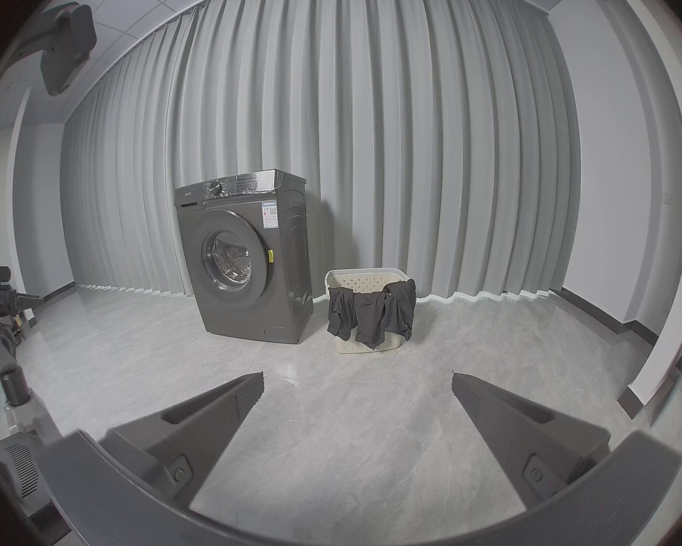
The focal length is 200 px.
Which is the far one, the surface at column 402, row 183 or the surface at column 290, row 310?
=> The surface at column 402, row 183.
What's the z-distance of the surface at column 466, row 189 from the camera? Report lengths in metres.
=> 1.157 m.
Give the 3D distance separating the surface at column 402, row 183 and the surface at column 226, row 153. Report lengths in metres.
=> 1.229 m.
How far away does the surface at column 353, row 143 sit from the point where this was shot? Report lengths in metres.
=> 1.184 m.
